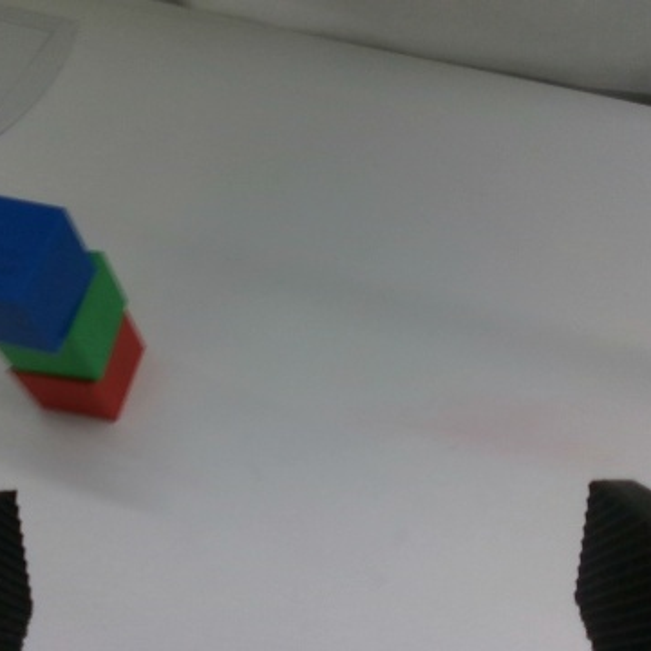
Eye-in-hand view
Is the small solid bright-green cube @ (80, 362) on the gripper's right or left side?
left
how far left or right do the fingers have to go to be in line with the small solid royal-blue cube @ (8, 272)
(in millimetres)
125 millimetres left
if the hand moves 100 millimetres straight ahead, does it still fall short of the small solid royal-blue cube @ (8, 272)
yep
